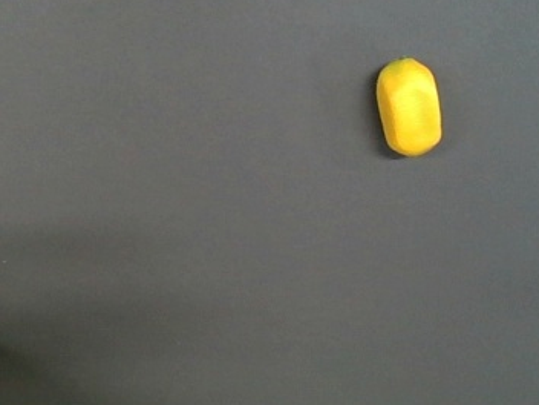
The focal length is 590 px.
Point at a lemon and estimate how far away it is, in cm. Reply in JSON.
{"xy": [408, 106], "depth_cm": 47.6}
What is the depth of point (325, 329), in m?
0.589
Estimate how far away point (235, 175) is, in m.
0.543
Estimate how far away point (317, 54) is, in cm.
50.9
